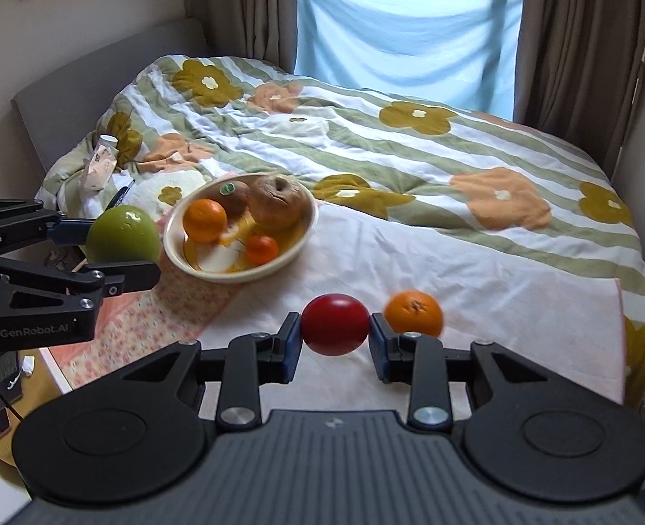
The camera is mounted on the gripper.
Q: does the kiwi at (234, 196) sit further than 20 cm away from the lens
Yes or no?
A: Yes.
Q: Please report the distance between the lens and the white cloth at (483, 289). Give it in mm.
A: Roughly 348 mm from the viewpoint.
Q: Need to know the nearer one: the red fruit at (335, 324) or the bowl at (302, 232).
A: The closer one is the red fruit.
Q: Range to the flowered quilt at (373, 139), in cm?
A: It's 96.1 cm away.
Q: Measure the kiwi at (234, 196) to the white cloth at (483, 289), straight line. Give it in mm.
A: My estimate is 340 mm.
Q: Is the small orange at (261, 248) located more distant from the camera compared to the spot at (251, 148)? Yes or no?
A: No.
